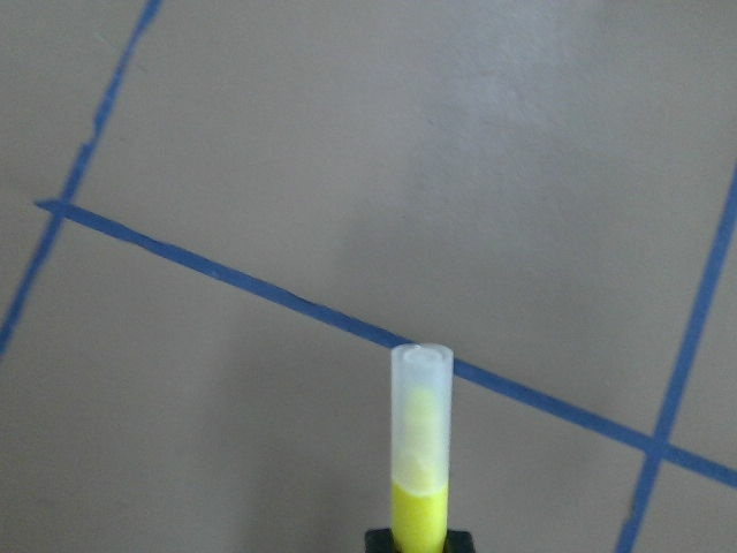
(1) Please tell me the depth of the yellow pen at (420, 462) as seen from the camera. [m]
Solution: 0.141 m
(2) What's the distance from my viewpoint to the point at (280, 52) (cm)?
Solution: 35.7 cm
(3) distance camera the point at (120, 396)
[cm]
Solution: 33.5 cm
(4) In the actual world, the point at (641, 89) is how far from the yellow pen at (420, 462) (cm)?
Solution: 31.0 cm
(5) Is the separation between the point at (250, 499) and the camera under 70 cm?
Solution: yes
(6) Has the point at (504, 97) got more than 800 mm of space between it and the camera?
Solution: no
